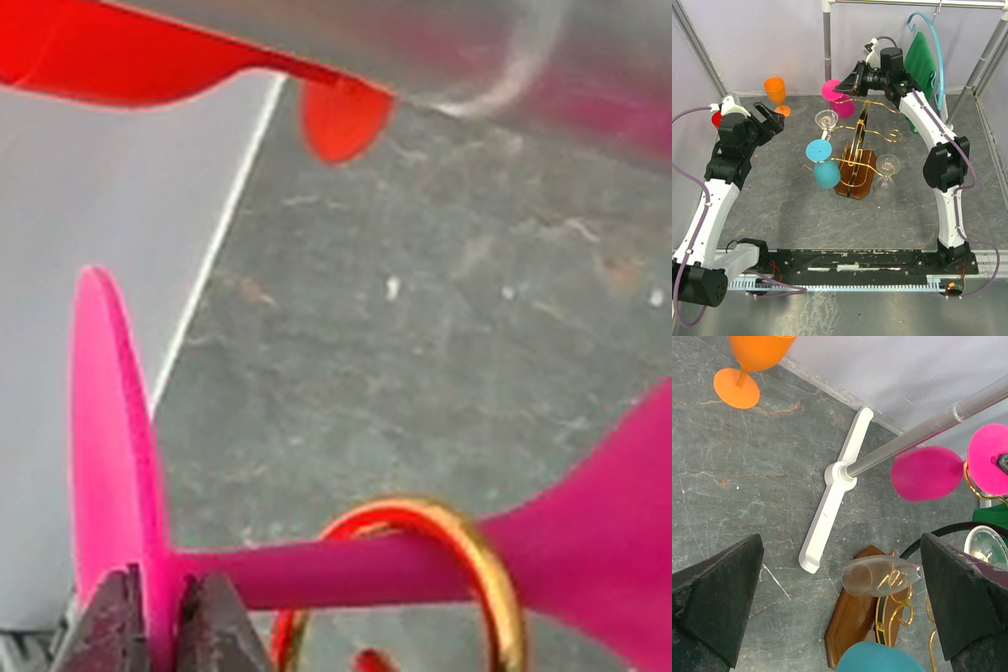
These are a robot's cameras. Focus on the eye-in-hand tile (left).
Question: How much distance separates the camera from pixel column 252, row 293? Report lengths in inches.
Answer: 26.6 in

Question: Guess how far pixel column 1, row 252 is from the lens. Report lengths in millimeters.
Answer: 739 mm

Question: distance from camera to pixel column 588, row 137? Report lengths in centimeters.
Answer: 16.7 cm

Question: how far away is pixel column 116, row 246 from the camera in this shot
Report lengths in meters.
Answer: 0.770 m

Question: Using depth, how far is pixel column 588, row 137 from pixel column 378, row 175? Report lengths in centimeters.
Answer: 44.2 cm

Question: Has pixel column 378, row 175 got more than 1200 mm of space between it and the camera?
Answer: no

